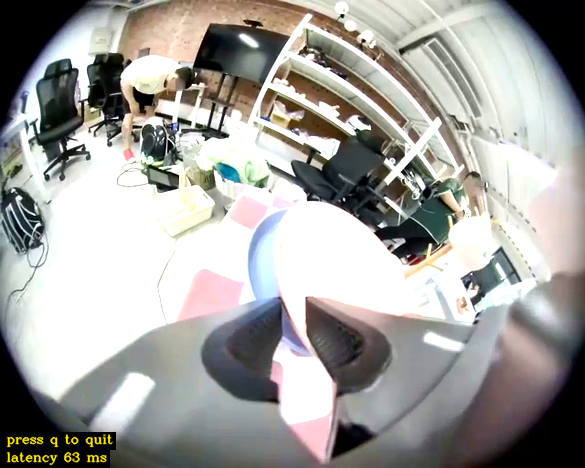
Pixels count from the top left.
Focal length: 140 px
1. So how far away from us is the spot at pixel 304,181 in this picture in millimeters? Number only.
1125
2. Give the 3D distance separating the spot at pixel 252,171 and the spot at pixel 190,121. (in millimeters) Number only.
2407
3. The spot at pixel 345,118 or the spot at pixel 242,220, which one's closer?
spot at pixel 242,220
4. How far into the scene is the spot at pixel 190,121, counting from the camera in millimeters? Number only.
1653
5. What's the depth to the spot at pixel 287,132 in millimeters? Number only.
1416
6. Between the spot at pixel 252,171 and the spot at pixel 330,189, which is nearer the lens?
spot at pixel 252,171
